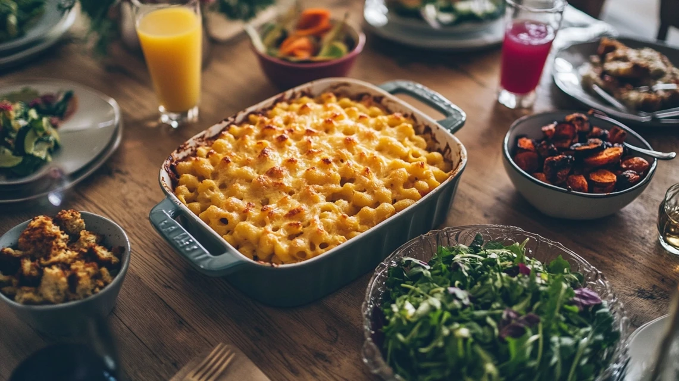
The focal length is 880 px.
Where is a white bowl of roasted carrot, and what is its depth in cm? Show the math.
Pixel: (576, 164)
Endpoints: (502, 150), (650, 178)
Apparent span = √((650 - 502)² + (178 - 150)²) = 151 px
Actual span ≈ 15.8 cm
Depth = focal length × actual span / apparent span = 880 × 15.8 / 151 = 92.1 cm
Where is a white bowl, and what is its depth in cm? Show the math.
Pixel: (561, 194)
Endpoints: (502, 151), (635, 197)
Apparent span = √((635 - 502)² + (197 - 151)²) = 141 px
Actual span ≈ 14.7 cm
Depth = focal length × actual span / apparent span = 880 × 14.7 / 141 = 91.7 cm
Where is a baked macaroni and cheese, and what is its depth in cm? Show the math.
Pixel: (307, 176)
Endpoints: (179, 198), (440, 153)
Apparent span = √((440 - 179)² + (198 - 153)²) = 265 px
Actual span ≈ 26.8 cm
Depth = focal length × actual span / apparent span = 880 × 26.8 / 265 = 89.0 cm
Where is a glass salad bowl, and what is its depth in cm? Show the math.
Pixel: (504, 237)
Endpoints: (369, 286), (612, 288)
Apparent span = √((612 - 369)² + (288 - 286)²) = 243 px
Actual span ≈ 22.7 cm
Depth = focal length × actual span / apparent span = 880 × 22.7 / 243 = 82.2 cm
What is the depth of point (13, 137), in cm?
96.6
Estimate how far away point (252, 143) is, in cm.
93.1
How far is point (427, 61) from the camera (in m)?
1.216
